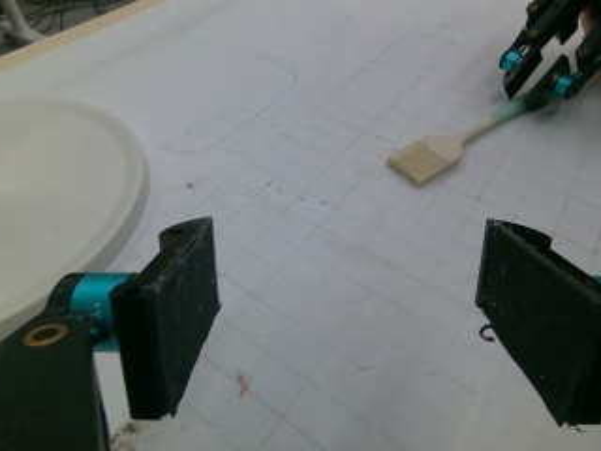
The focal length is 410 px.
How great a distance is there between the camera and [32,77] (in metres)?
0.355

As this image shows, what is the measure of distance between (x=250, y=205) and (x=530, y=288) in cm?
19.2

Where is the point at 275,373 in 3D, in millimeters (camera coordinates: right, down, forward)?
(-12, 68, 188)

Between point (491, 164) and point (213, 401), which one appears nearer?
point (213, 401)

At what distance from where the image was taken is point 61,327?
0.067 metres

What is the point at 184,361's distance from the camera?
8.1cm

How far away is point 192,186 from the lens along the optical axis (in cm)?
26.7

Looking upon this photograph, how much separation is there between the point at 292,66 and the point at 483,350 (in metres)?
0.286

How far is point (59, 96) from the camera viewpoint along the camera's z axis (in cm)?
33.6

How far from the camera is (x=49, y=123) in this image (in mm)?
297

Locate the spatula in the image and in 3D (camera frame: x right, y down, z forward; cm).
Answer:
(436,155), at (9.6, -5.0, 28.5)

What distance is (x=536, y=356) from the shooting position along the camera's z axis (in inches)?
3.16

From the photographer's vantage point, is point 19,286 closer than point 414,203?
Yes

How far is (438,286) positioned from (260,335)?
0.098 m

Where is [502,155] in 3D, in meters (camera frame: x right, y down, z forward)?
(0.145, -0.051, 0.289)

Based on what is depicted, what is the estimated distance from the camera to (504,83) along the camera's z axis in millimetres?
324

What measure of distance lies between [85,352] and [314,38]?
1.325 feet
